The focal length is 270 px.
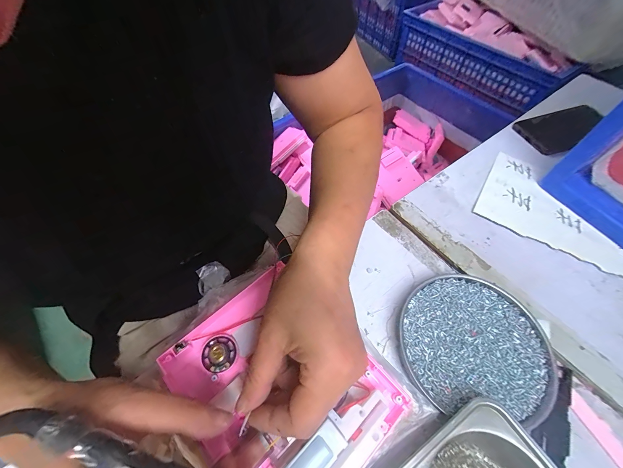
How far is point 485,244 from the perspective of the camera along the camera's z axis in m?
0.332

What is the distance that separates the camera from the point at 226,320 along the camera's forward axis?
0.245m

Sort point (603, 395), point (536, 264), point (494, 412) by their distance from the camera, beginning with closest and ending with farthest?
point (494, 412)
point (603, 395)
point (536, 264)

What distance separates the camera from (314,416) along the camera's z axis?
155mm

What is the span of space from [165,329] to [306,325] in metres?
0.235

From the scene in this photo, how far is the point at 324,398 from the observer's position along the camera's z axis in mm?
154

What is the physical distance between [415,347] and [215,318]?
0.626 ft

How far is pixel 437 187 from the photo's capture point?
1.257ft

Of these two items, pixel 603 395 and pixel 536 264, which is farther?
pixel 536 264

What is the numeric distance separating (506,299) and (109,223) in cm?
50.6

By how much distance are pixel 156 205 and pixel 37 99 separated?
0.570ft

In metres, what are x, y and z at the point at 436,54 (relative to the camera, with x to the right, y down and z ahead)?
(0.626, -0.901, 1.362)

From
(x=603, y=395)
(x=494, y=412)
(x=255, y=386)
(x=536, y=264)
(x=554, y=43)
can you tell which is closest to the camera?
(x=255, y=386)

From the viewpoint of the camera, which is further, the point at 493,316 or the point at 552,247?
the point at 552,247

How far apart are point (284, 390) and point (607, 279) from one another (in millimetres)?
383

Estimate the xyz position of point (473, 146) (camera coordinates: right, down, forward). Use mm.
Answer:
(598, -324, 1001)

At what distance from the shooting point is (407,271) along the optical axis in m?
0.315

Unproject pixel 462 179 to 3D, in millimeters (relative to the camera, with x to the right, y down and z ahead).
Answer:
(221, -80, 397)

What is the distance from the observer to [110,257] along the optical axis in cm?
38.3

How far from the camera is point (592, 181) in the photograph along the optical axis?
1.181 ft

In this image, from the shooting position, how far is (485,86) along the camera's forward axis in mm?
1226

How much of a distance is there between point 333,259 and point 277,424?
11.2 cm

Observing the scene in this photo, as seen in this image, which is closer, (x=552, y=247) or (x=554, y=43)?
(x=552, y=247)
